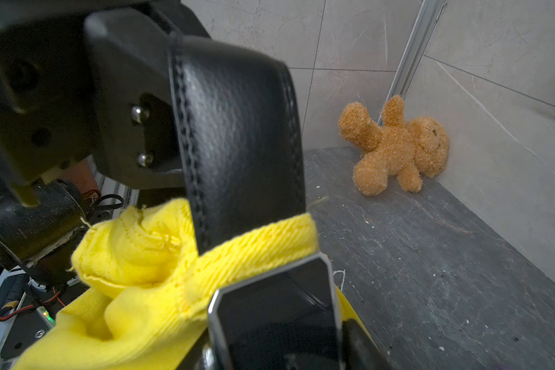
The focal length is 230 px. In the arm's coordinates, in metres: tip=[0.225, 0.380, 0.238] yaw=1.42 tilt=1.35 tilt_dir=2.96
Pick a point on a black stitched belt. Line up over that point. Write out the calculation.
Black stitched belt: pixel (241, 132)
Spot straight below the gripper: (289, 328)
Offset right in the image ~ -0.023 m
Offset up in the image ~ 0.018 m
Image right, in the arm's axes = (cos(yaw), sin(yaw)) = (cos(1.42), sin(1.42)) = (0.150, 0.989)
Image up, in the arm's axes = (-sin(yaw), cos(yaw)) = (-0.989, 0.150)
Move = offset right * image right + offset up * image up = -0.023 * (0.150, 0.989) + 0.018 * (-0.989, 0.150) = (-0.021, -0.020) m
Target = tip + move = (0.225, 0.380) + (-0.021, -0.020) = (0.204, 0.360) m
Length of the move = sqrt((-0.021)**2 + (-0.020)**2) = 0.029 m
Lined up before the move (within 0.02 m)? 0.029 >= 0.02, so no
